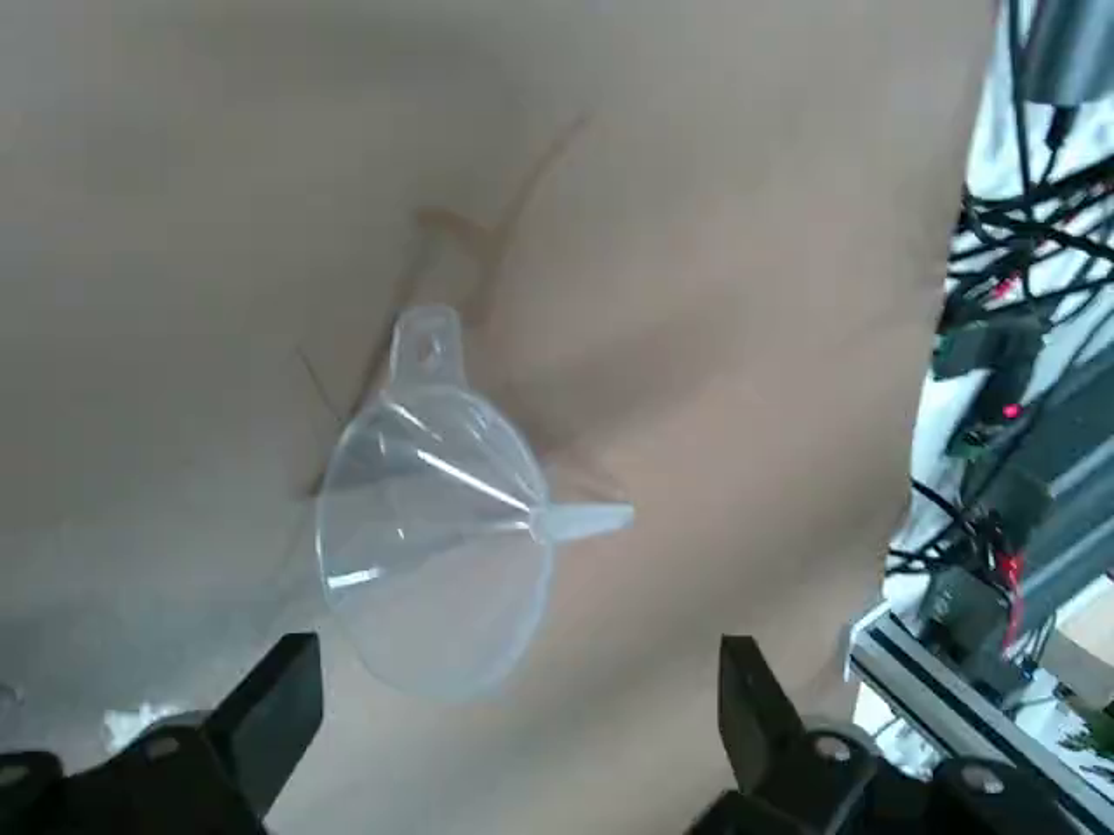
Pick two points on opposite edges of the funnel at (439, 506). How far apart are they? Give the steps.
Real span ≈ 9.2 cm
Edge pixels: (330, 606), (520, 434)
Span in pixels = √((520 − 330)² + (606 − 434)²) = 256 px
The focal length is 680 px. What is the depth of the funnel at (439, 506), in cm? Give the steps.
Depth = focal length × real span ÷ span in pixels = 680 × 9.2 ÷ 256 = 24.4 cm
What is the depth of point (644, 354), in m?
0.26
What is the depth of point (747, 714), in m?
0.11
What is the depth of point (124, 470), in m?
0.18
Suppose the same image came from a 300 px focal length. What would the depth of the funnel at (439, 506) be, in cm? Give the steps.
Depth = focal length × real span ÷ span in pixels = 300 × 9.2 ÷ 256 = 10.8 cm
